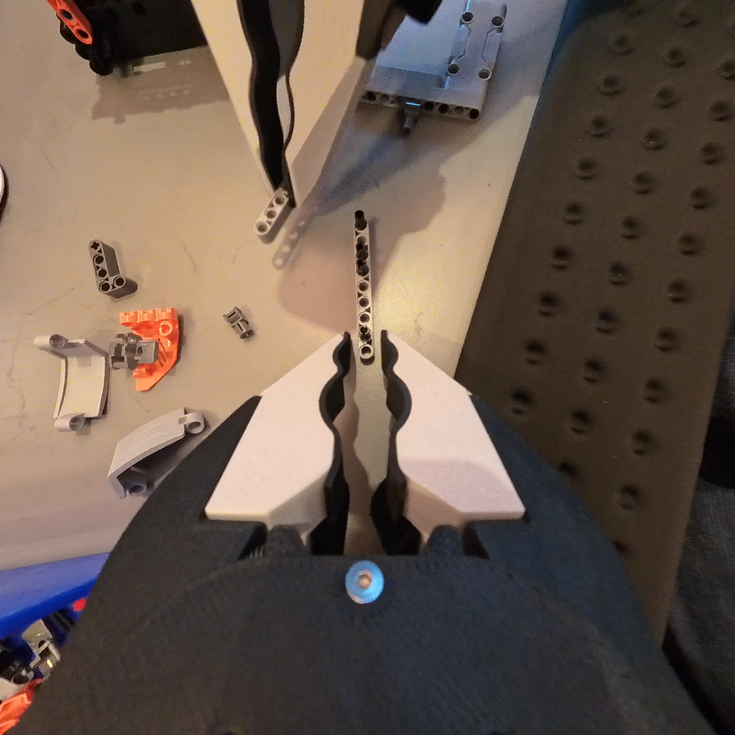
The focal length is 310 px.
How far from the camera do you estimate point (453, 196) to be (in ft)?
0.529

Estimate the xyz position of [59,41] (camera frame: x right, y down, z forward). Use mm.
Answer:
(-192, -204, 193)

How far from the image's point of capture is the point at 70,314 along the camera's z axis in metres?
0.168

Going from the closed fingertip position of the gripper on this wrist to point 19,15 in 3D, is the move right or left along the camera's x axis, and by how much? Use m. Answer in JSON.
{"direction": "left", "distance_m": 0.223}

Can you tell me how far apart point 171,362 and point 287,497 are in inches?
5.06

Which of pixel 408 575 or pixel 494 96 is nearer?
pixel 408 575

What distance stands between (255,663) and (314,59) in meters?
0.151

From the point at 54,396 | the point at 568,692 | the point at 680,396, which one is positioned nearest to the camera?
the point at 568,692

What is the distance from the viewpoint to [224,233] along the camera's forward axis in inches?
6.62

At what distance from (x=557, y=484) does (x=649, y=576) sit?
3.63 inches

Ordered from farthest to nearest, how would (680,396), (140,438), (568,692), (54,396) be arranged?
(54,396), (140,438), (680,396), (568,692)

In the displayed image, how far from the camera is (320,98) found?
0.106m

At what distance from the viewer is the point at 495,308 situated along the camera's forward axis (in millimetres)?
136

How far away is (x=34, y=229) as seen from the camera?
0.579ft

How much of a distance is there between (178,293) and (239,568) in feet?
0.517

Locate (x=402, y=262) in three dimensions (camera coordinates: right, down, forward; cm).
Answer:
(1.8, -5.4, 15.9)

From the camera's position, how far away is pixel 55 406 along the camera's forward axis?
16.2 centimetres

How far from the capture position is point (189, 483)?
0.069m

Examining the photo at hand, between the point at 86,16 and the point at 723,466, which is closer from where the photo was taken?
the point at 723,466

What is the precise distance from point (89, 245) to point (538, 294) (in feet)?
0.741

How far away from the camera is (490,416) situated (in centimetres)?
8.7

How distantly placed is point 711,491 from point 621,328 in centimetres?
9.3

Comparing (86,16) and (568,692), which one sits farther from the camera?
(86,16)

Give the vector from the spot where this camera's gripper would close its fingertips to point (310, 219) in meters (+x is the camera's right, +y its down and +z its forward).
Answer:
(-0.031, -0.064, 0.014)

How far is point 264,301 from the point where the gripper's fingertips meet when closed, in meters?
0.058

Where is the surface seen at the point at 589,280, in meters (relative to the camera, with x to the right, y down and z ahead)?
(0.094, -0.037, 0.131)

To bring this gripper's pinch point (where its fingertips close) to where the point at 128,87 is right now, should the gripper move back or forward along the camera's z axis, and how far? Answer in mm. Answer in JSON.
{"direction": "forward", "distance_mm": 33}
